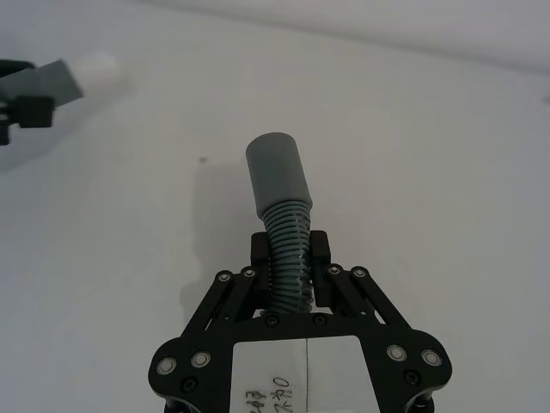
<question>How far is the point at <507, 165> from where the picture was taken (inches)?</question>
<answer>about 7.6in</answer>
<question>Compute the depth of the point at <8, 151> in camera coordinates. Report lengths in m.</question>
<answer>about 0.192m</answer>
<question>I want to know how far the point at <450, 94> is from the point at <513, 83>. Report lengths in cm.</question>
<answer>about 4.4cm</answer>
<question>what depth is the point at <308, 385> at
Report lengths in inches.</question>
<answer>about 3.8in</answer>
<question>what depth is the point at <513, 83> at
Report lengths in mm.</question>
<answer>about 215mm</answer>
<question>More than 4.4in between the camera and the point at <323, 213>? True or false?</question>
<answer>true</answer>
